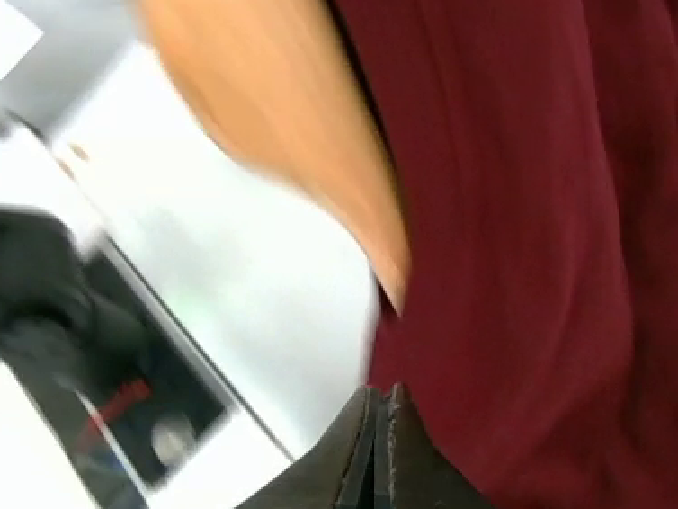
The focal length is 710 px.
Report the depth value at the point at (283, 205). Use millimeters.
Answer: around 518 millimeters
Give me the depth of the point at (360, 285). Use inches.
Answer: around 18.1 inches
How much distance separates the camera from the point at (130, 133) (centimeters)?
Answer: around 62.9 centimeters
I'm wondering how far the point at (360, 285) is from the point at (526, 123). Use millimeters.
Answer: around 274 millimeters
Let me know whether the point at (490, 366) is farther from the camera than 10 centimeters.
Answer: yep
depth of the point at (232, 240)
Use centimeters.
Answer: around 52.5 centimeters
